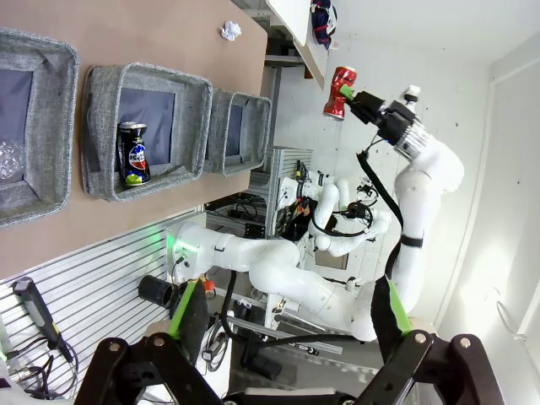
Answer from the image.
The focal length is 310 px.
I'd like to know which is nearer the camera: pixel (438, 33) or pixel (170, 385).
pixel (170, 385)
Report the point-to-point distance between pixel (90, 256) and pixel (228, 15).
74.0 centimetres
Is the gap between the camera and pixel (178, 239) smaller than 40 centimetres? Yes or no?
no
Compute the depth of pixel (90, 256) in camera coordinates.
65.0 centimetres
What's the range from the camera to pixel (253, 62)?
95.1 centimetres
